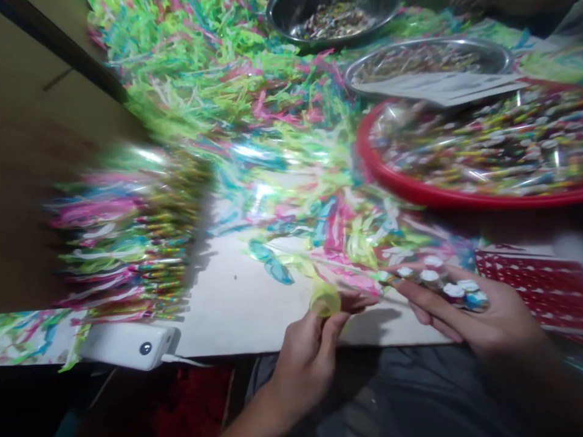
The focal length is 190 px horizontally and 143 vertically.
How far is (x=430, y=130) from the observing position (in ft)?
1.032

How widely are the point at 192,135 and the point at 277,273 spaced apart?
544 millimetres

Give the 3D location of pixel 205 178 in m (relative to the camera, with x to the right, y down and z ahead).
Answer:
(-0.224, -0.137, 0.510)

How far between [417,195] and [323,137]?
0.971 feet

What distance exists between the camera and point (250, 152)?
0.491 m

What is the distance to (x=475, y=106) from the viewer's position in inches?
11.48

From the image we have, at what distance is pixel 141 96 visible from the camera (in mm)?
558

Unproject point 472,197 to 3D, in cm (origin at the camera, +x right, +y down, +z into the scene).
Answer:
(22.5, -3.5, 23.0)

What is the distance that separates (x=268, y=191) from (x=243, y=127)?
278mm

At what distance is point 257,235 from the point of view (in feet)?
1.264

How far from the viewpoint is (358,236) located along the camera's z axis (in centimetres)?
31.0

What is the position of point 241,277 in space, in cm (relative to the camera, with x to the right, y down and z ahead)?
(-9.4, 14.7, 36.3)

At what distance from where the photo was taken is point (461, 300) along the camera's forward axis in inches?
5.61

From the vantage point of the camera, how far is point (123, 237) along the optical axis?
14.55 inches

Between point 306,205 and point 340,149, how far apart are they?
0.199 m

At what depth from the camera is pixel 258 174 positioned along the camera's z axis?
48.9 centimetres

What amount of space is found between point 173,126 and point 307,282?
2.191 ft

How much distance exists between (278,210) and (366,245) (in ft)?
0.606
